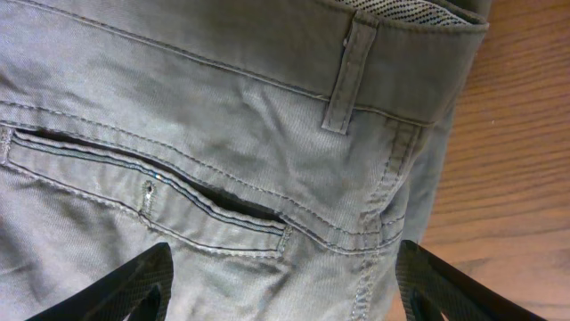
L/R of the grey fabric located at [166, 146] w.r.t. gripper - Left
forward distance from the fingertips along the gripper's axis to the grey fabric located at [166, 146] - 0.09m
